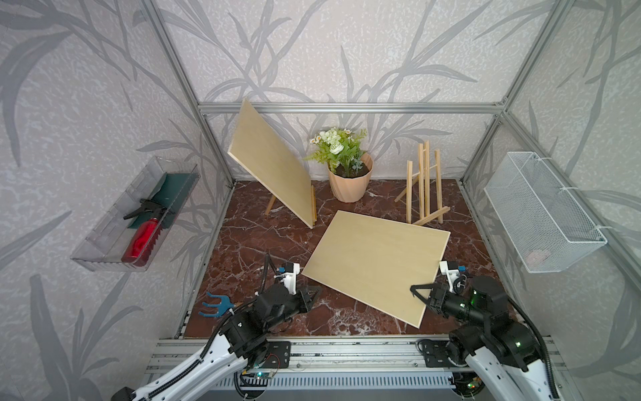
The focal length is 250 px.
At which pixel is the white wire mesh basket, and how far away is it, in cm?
(556, 233), 61.7 cm
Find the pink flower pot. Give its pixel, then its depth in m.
(345, 189), 1.040 m
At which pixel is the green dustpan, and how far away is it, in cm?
(169, 197), 72.6 cm
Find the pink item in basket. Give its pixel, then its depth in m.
(534, 257), 0.727 m
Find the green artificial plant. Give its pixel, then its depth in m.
(343, 149), 0.933 m
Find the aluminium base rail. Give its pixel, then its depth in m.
(318, 369), 0.733 m
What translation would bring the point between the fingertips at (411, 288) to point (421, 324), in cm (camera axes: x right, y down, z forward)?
0.8, 7.2, -5.8
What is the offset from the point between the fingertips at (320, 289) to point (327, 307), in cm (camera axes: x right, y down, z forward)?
1.8, 8.7, 7.5
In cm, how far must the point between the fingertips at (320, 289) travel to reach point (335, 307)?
12.2
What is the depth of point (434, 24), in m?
0.77
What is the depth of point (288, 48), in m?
0.82
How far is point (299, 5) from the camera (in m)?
0.73
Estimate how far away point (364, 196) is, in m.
1.16
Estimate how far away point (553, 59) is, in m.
0.77
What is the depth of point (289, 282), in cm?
71.5
